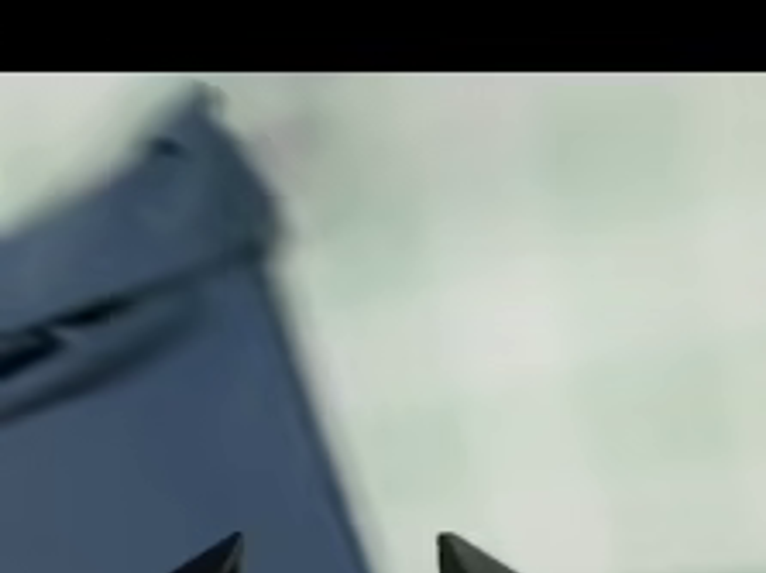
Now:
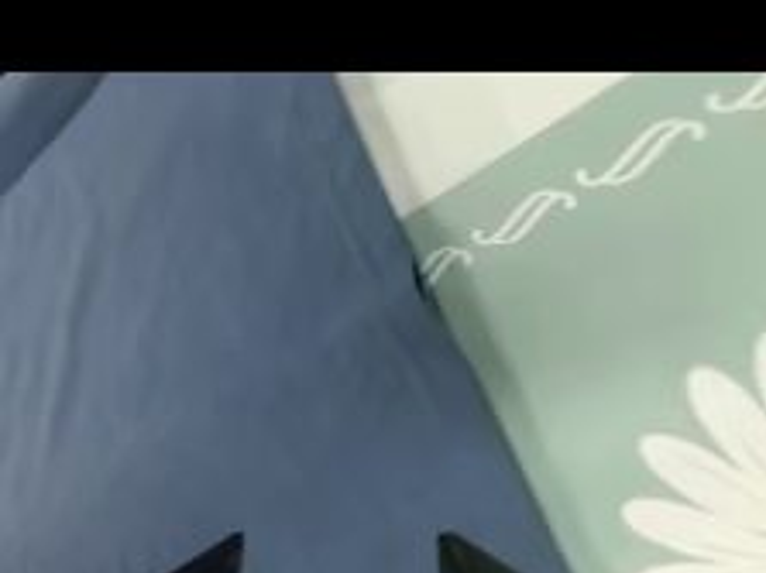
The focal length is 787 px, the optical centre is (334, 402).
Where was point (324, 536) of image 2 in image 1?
out of view
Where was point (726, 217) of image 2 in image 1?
out of view
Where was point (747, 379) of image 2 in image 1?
out of view
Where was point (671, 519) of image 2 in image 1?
out of view
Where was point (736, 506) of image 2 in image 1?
out of view
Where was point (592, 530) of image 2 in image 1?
out of view
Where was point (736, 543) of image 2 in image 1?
out of view
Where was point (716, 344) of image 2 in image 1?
out of view
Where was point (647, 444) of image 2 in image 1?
out of view
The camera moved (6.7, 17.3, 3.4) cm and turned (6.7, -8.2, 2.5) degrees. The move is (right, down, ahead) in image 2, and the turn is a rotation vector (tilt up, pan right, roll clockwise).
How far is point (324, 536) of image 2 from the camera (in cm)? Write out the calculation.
In image 1: out of view, so can't triangulate
Estimated depth: about 30.9 cm
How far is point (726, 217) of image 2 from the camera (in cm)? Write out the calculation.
In image 1: out of view, so can't triangulate
Estimated depth: about 19.9 cm
